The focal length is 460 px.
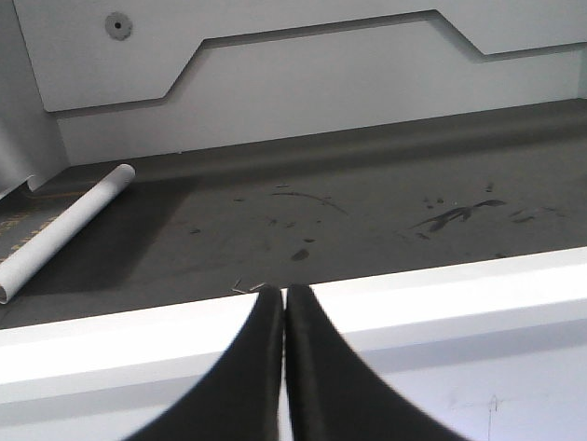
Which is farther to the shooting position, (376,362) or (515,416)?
(515,416)

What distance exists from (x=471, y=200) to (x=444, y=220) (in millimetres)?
72

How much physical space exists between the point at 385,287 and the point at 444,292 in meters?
0.05

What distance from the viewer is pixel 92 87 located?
3.250 ft

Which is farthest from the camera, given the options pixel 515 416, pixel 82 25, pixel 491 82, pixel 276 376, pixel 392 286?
pixel 491 82

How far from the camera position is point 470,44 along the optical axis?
3.433ft

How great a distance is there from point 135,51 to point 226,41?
19.6 centimetres

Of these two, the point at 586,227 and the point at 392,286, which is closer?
the point at 392,286

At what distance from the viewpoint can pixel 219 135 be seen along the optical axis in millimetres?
1081

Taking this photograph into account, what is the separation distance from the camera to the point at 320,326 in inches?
3.83

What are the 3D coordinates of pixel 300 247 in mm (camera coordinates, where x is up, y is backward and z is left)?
(-30, -521, -8)

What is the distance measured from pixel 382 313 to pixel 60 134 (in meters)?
0.94

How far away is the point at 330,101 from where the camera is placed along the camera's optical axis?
1071 mm

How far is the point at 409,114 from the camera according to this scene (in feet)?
3.62

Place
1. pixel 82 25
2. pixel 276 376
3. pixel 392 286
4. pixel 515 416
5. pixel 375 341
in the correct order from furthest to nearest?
pixel 82 25
pixel 515 416
pixel 392 286
pixel 375 341
pixel 276 376

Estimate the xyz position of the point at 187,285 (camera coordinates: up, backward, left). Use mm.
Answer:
(-66, -468, 107)

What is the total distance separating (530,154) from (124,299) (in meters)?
0.64

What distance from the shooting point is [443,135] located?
927 mm

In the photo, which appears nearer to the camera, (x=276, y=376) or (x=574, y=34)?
(x=276, y=376)

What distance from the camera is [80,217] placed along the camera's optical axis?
0.63 meters

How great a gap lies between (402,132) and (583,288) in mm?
668

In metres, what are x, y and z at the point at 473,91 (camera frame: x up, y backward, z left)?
(0.306, -1.097, -0.427)

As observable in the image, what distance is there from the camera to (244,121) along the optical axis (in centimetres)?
107.2
